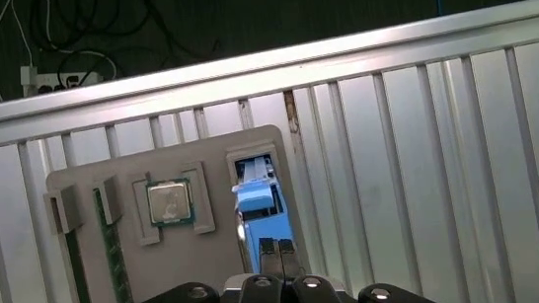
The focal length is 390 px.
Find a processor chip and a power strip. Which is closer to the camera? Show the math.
Processor chip: at (168, 197), depth ≈ 32.4 cm
Power strip: at (37, 84), depth ≈ 116.6 cm
Compare the depths: 32.4 < 116.6
Closer to the camera: processor chip
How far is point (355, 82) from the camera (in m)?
0.345
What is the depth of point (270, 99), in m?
0.345
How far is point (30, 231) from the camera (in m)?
0.343
